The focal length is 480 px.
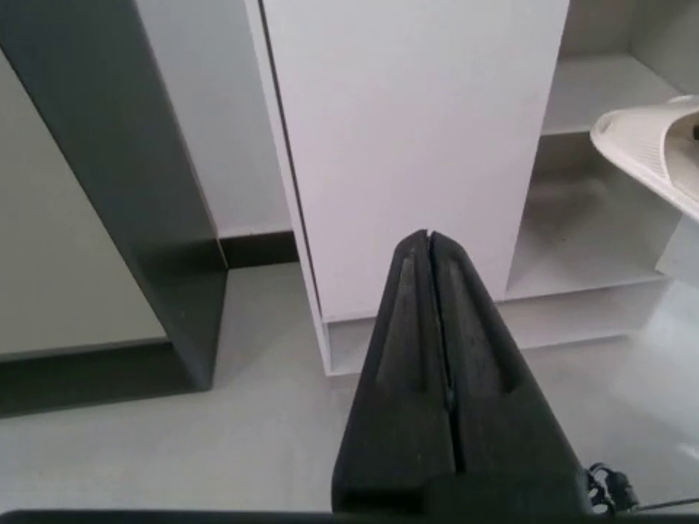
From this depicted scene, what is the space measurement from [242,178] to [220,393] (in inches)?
13.06

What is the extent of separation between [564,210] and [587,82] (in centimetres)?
21.5

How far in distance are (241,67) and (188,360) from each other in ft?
1.307

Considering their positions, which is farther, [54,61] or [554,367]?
[554,367]

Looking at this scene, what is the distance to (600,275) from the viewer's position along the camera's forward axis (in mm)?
640

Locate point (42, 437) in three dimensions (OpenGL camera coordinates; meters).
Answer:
(-0.417, -0.240, -0.679)

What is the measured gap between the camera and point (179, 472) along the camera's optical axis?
63.0cm

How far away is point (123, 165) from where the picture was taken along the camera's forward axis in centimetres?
52.8

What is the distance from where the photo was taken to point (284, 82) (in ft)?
1.353

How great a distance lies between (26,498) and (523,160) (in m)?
0.721

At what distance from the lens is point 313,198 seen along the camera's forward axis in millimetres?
496

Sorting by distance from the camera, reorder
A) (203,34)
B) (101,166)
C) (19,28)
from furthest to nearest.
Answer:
(203,34) → (101,166) → (19,28)

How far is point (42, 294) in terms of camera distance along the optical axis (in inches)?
21.60

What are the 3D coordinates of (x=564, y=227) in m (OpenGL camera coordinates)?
(0.331, 0.053, -0.708)

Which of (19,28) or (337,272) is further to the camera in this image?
(337,272)

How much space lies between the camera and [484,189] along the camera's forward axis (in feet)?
1.666

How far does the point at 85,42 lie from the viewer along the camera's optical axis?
0.475 metres

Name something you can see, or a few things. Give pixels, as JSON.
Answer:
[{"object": "white slippers", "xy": [696, 160]}]
